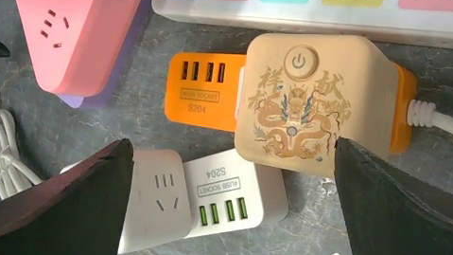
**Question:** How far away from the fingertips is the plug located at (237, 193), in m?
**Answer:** 0.106 meters

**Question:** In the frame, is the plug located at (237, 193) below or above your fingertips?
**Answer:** below

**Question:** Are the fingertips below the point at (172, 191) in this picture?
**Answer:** no

